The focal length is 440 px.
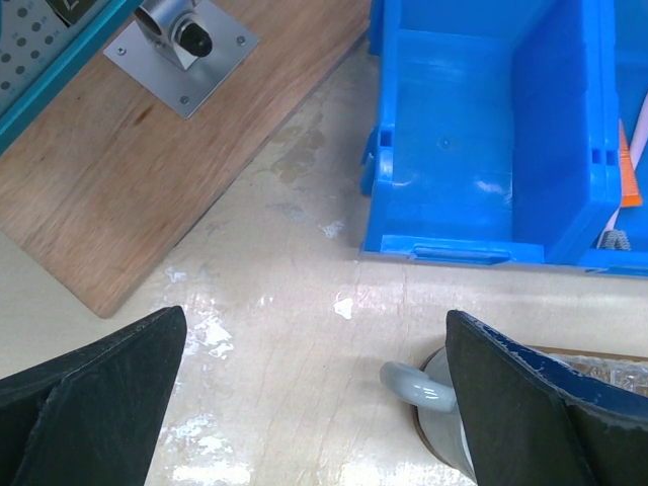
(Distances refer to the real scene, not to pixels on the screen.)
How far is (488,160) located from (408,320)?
0.164 meters

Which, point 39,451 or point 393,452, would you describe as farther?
point 393,452

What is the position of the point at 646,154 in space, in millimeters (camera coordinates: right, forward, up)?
(305, 401, 84)

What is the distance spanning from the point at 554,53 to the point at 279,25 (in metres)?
0.237

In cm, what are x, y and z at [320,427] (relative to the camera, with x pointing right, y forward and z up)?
(-0.3, 36.0, -15.3)

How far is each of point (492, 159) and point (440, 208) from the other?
0.068 meters

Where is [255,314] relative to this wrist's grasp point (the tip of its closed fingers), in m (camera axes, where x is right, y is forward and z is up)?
(-0.055, 0.225, -0.036)

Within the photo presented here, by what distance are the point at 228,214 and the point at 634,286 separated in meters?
0.371

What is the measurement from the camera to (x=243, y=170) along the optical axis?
0.393 metres

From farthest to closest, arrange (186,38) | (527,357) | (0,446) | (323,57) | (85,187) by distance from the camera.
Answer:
(323,57) → (85,187) → (186,38) → (527,357) → (0,446)

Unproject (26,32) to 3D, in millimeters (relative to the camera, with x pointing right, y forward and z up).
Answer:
(-68, 101, 48)

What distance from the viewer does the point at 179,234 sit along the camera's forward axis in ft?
1.224

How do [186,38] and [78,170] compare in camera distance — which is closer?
[186,38]

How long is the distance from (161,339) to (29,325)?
313mm

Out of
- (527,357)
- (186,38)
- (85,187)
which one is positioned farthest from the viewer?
(85,187)

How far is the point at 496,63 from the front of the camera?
411mm

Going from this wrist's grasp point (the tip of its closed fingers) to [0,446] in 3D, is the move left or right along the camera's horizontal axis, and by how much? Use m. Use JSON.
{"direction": "left", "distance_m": 0.046}

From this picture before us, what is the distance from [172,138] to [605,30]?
0.345 meters

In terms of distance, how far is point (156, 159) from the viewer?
379 millimetres

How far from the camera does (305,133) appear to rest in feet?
1.312

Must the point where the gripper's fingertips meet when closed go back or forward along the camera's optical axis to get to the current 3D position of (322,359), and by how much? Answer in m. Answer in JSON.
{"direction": "forward", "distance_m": 0.220}

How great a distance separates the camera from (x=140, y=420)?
114 mm

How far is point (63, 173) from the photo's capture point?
37.5 centimetres

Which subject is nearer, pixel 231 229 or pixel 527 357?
pixel 527 357

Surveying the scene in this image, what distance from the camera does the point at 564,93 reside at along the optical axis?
1.042 ft

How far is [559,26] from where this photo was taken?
33.0 centimetres

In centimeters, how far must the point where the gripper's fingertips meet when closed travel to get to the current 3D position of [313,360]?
23.2
